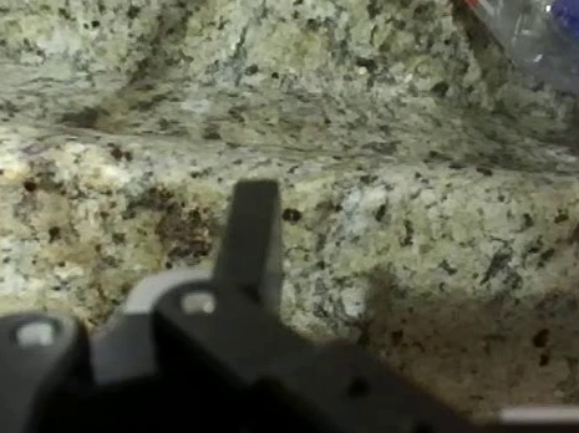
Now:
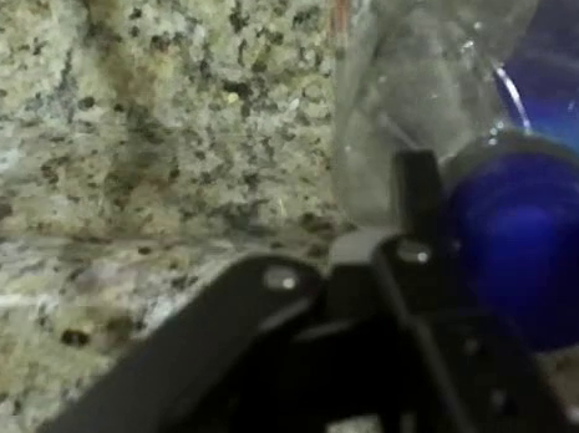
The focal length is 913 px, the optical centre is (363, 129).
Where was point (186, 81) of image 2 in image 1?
[329, 56]
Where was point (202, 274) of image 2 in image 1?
[380, 174]
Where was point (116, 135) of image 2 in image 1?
[274, 95]
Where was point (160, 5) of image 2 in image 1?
out of view
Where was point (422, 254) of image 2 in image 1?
on the gripper
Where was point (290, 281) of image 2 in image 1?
on the gripper
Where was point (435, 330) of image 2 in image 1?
on the gripper
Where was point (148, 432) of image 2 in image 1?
on the gripper
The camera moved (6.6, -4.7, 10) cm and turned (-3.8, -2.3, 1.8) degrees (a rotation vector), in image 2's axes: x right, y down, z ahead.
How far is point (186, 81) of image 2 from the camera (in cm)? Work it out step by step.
Same point in image 1: (329, 56)
Lens distortion: small
Without the rotation = (329, 56) rotated by (3.8, 2.3, -1.8) degrees = (362, -5)
Disparity in x = 362 − 186 = 176 px
Pixels from centre = 362 − 363 = -1 px
Depth = (focal length × move right − pixels from centre × move ahead) ÷ disparity = (913 × 6.6 − (-1) × 10) ÷ 176 = (6025.8 − (-10)) ÷ 176 = 6035.8 ÷ 176 = 34.3 cm
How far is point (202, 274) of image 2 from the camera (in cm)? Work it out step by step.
Same point in image 1: (380, 174)
Lens distortion: small
Without the rotation = (380, 174) rotated by (3.8, 2.3, -1.8) degrees = (417, 112)
Disparity in x = 417 − 202 = 215 px
Pixels from centre = 417 − 363 = 54 px
Depth = (focal length × move right − pixels from centre × move ahead) ÷ disparity = (913 × 6.6 − 54 × 10) ÷ 215 = (6025.8 − 540) ÷ 215 = 5485.8 ÷ 215 = 25.5 cm
